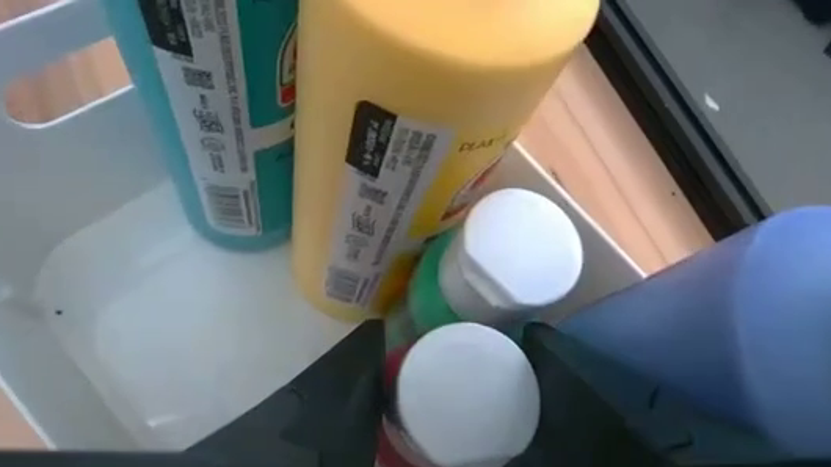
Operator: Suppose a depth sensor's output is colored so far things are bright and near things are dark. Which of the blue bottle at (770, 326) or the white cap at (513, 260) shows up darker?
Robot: the blue bottle
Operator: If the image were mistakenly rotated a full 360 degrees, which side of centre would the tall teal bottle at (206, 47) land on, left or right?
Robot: left
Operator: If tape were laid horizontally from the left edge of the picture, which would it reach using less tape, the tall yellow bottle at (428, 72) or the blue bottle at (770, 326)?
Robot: the tall yellow bottle
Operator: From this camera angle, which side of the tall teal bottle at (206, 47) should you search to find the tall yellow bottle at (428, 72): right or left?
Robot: right
